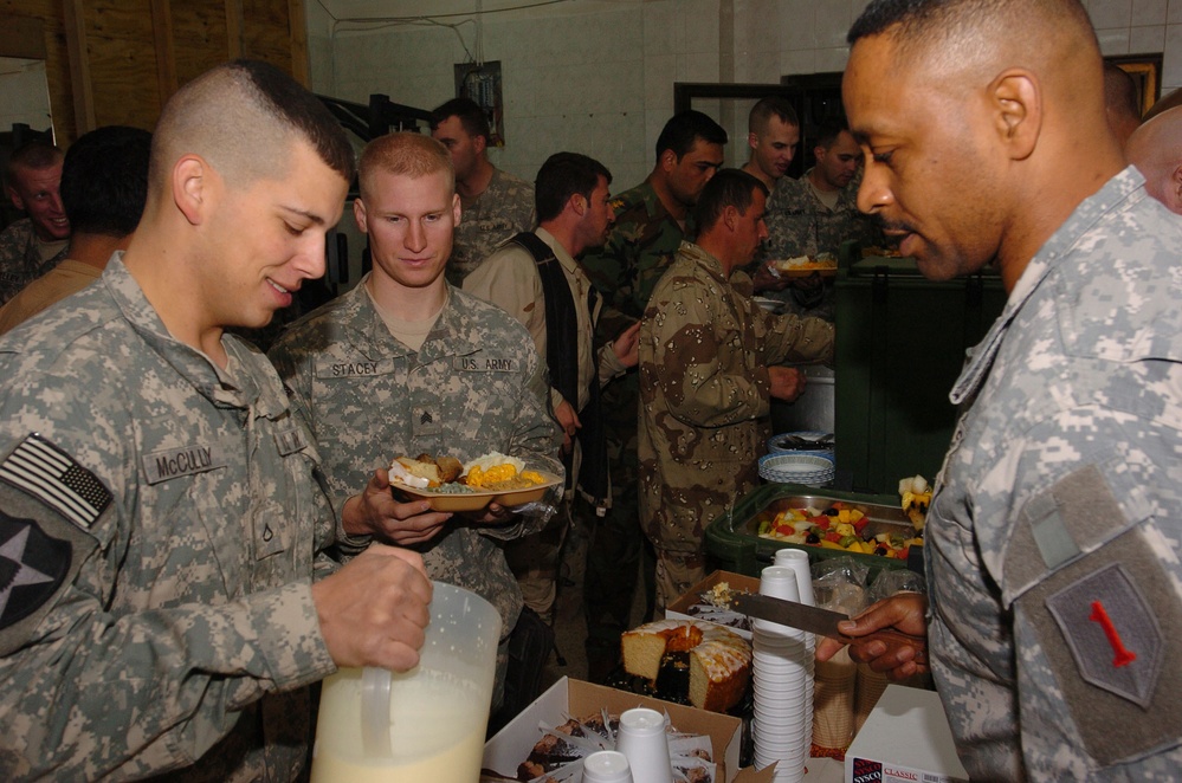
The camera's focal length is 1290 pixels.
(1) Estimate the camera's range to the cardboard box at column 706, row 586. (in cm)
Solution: 216.1
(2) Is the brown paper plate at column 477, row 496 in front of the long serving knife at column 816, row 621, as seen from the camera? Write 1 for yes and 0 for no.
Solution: 0
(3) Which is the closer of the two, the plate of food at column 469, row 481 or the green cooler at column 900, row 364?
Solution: plate of food
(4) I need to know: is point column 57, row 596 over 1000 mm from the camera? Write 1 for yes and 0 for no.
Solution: 1
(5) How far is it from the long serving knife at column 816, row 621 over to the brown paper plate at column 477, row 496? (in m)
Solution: 0.574
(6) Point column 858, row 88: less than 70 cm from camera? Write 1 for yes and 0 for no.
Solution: 0
